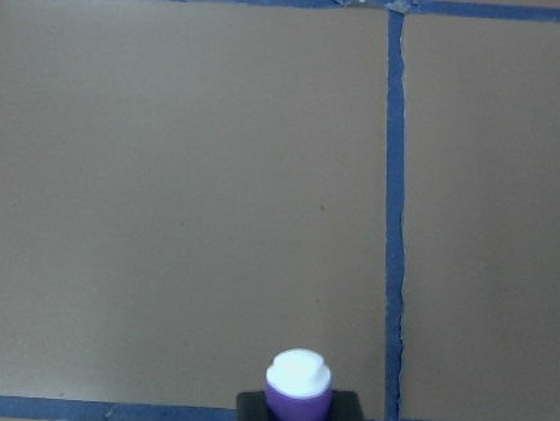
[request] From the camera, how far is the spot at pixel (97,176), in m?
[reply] approximately 0.325 m
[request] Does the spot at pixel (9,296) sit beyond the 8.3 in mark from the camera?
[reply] yes
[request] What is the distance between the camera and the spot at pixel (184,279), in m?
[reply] approximately 0.312 m
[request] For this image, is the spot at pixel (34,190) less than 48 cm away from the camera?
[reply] yes
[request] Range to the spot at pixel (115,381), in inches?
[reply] approximately 11.6 in
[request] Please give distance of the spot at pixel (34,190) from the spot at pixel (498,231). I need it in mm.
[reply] approximately 250 mm
